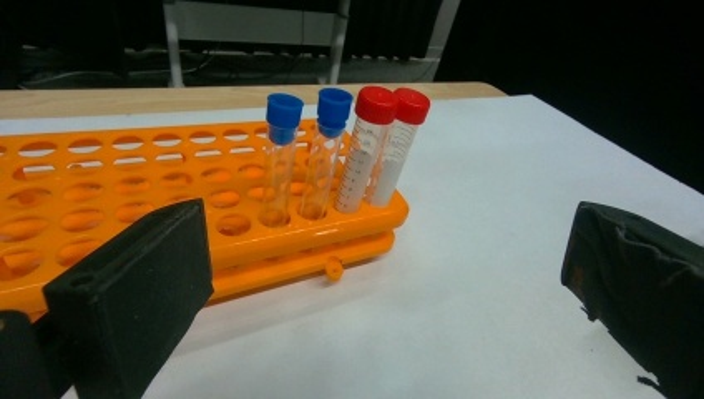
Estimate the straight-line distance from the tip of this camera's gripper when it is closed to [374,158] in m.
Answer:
0.089

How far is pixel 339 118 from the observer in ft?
0.555

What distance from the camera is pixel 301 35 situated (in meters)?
1.719

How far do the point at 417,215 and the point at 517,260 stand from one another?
87mm

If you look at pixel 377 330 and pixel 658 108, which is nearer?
pixel 377 330

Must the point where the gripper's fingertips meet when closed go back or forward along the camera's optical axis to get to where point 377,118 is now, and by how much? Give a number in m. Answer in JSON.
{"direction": "forward", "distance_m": 0.063}

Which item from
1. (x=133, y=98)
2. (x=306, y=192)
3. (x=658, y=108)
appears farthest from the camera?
(x=658, y=108)

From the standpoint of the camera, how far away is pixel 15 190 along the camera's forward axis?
0.181 m

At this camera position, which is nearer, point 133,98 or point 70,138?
point 70,138

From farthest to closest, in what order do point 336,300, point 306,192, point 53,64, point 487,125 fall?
point 53,64 > point 487,125 > point 336,300 > point 306,192

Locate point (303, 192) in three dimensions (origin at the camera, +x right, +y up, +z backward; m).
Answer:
(-0.028, 0.005, -0.207)

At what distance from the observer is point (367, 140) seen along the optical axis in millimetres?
186

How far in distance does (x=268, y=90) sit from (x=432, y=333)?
0.378m

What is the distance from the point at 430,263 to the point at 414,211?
0.185 ft

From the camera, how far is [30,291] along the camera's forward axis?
0.146 m

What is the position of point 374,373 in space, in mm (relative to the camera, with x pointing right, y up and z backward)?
(12, -93, -194)

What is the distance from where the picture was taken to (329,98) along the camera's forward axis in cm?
17.1

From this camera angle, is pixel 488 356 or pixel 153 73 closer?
pixel 488 356

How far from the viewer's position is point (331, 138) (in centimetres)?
17.8

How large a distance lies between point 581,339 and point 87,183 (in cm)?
32.0

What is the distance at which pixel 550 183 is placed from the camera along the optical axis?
39.6 cm

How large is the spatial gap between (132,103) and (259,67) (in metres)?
1.768

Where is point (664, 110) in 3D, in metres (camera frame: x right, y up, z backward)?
(0.724, 0.207, -0.827)

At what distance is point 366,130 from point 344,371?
5.02 inches

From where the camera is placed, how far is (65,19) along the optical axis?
1377 mm

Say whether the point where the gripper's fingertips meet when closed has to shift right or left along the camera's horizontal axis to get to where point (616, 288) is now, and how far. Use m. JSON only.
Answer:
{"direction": "right", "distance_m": 0.043}

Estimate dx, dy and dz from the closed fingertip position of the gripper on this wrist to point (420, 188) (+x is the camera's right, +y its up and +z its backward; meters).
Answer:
(0.055, 0.018, -0.225)
